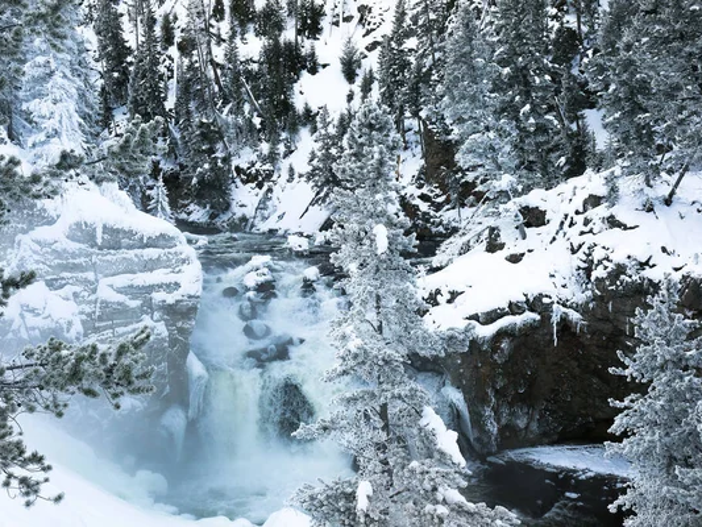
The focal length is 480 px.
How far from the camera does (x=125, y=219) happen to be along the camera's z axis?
64.9ft

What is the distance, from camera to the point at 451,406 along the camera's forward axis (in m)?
20.1

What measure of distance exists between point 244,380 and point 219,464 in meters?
3.72

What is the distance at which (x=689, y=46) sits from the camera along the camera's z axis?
53.4 ft

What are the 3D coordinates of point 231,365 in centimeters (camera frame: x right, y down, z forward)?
(-578, 492, 2284)

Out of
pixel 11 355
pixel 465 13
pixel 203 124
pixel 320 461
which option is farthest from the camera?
pixel 203 124

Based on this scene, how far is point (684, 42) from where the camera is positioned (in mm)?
16653

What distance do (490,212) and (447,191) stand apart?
75.4 feet

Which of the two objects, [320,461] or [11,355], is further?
[320,461]

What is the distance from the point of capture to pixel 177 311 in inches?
806

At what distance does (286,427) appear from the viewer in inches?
835

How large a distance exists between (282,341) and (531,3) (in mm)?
39638

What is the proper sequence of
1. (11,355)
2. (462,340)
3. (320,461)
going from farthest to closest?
1. (320,461)
2. (11,355)
3. (462,340)

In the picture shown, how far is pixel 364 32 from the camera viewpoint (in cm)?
7582

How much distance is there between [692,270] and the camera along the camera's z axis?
15.6m

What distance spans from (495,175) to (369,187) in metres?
14.9

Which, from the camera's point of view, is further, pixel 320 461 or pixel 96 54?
pixel 96 54

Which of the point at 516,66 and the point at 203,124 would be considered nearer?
the point at 516,66

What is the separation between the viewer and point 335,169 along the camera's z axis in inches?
403

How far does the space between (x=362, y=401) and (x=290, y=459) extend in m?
12.1

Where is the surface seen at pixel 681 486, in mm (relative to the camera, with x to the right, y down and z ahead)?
(6978, 4716, 10240)

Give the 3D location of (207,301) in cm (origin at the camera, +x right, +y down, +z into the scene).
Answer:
(-832, 217, 2740)

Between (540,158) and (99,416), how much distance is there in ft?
82.3
